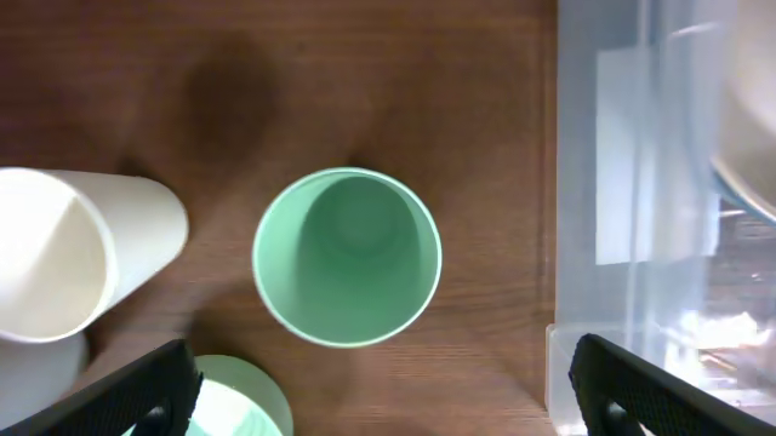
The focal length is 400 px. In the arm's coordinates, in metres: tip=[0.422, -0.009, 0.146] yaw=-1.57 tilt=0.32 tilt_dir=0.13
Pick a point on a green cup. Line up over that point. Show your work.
Green cup: at (348, 258)
Where the gripper would land: (398, 243)
Error right in the picture: about -0.031 m
Error up in the picture: about -0.013 m
Picture right, in the arm's axes = (cos(yaw), sin(yaw)) = (cos(-1.57), sin(-1.57)) = (0.001, -1.000)
Picture up, in the arm's axes = (-sin(yaw), cos(yaw)) = (1.000, 0.001)
Move = error right * picture right + error up * picture up = -0.031 * (0.001, -1.000) + (-0.013) * (1.000, 0.001) = (-0.013, 0.031) m
New position = tip + move = (0.422, -0.009) + (-0.013, 0.031) = (0.409, 0.022) m
Distance to move = sqrt((-0.013)^2 + 0.031^2) = 0.034 m
Lined up before the move (within 0.02 m)? 0.034 >= 0.02, so no
